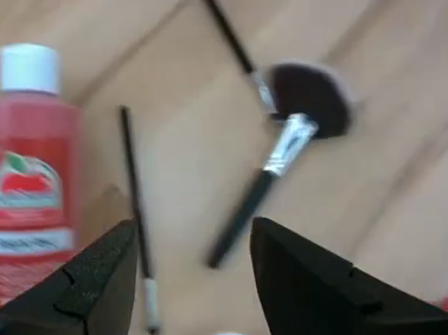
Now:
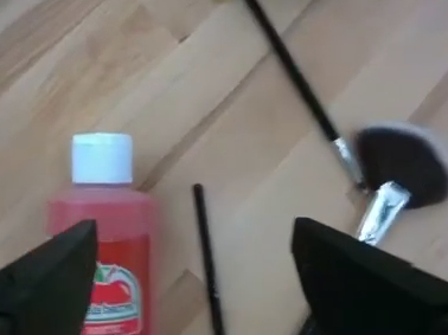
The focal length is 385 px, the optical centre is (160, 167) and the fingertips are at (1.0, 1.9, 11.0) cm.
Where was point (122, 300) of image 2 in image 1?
[42, 191]
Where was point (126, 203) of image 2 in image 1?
[48, 106]
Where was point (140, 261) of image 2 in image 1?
[60, 158]
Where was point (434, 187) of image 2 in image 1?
[337, 120]
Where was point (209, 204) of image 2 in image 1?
[134, 125]
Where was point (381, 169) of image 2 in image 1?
[291, 102]
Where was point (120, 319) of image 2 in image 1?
[41, 207]
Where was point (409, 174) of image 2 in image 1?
[316, 107]
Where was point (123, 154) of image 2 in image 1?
[48, 65]
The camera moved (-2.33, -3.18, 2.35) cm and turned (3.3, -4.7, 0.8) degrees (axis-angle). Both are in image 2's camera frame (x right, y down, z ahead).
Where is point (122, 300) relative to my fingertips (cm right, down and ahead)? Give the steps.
Same point in image 1: (42, 191)
Lens distortion: small
Without the rotation = (42, 191) rotated by (-3.3, 4.7, -0.8) degrees = (76, 214)
Shift in y = 214 - 300 = -86 px
Pixels from centre = 214 - 167 = 47 px
Depth = (focal length * move down - pixels from centre * move ahead) / shift = (385 * (-3.18) - 47 * 2.35) / (-86) = (-1224.3 - 110.45) / (-86) = -1334.75 / (-86) = 15.5 cm
Right of the camera = (x - centre x) * depth / focal length = (122 - 160) * 15.5 / 385 = -1.5 cm
Down from the camera = (y - centre y) * depth / focal length = (300 - 167) * 15.5 / 385 = 5.4 cm
Offset = (right, down, depth) - fingertips = (-1.5, 5.4, 15.5) - (1.0, 1.9, 11.0) = (-2.5, 3.5, 4.5) cm
If I closed now, would that point be between the fingertips? no
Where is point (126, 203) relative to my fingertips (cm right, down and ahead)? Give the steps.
Same point in image 1: (48, 106)
Lens distortion: small
Without the rotation = (48, 106) rotated by (-3.3, 4.7, -0.8) degrees = (82, 131)
Shift in y = 131 - 203 = -72 px
Pixels from centre = 131 - 167 = -36 px
Depth = (focal length * move down - pixels from centre * move ahead) / shift = (385 * (-3.18) - (-36) * 2.35) / (-72) = (-1224.3 - (-84.6)) / (-72) = -1139.7 / (-72) = 15.8 cm
Right of the camera = (x - centre x) * depth / focal length = (126 - 160) * 15.8 / 385 = -1.4 cm
Down from the camera = (y - centre y) * depth / focal length = (203 - 167) * 15.8 / 385 = 1.5 cm
Offset = (right, down, depth) - fingertips = (-1.4, 1.5, 15.8) - (1.0, 1.9, 11.0) = (-2.4, -0.4, 4.8) cm
If I closed now, would that point be between the fingertips? no
